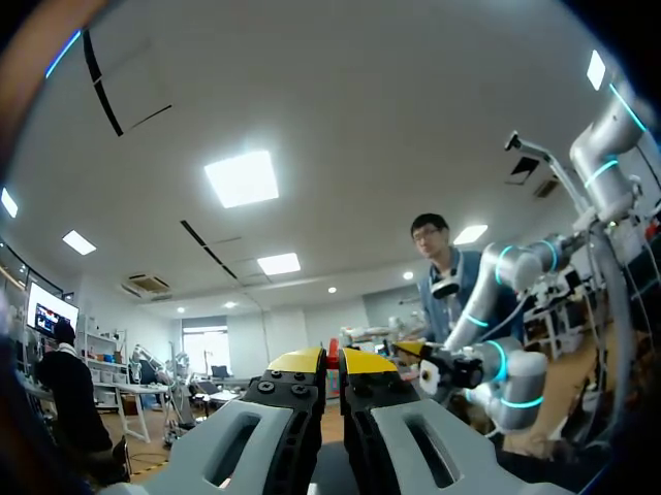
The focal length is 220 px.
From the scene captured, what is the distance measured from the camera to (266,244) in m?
2.834

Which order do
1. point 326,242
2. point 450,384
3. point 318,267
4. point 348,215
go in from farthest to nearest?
point 318,267
point 326,242
point 348,215
point 450,384

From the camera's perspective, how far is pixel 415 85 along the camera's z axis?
1210 mm

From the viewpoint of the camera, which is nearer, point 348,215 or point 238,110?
point 238,110

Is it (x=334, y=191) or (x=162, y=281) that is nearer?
(x=334, y=191)

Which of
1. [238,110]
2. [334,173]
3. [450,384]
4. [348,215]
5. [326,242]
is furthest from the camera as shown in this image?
[326,242]

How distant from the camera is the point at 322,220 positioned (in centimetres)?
263.3

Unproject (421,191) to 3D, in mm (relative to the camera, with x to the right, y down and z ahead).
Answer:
(1065, -784, 2469)

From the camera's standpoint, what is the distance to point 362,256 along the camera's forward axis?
3.786 m

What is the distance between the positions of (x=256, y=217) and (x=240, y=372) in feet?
13.570

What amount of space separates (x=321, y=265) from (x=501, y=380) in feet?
11.527

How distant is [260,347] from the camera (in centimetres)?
468.9

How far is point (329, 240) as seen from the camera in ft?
10.143

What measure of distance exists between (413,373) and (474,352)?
1571 millimetres

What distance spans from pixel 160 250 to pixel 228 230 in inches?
44.61

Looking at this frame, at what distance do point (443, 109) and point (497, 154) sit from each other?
1170 millimetres

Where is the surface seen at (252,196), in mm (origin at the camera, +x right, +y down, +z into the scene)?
(-797, -564, 1952)

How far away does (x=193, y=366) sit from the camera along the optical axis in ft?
14.436

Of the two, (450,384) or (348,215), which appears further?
(348,215)

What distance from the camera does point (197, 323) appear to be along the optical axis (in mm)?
4873

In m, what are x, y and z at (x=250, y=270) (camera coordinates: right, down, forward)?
(-1.387, 0.259, 3.390)

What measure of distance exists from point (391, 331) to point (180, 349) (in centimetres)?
577.9

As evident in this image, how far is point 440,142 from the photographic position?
1.786m
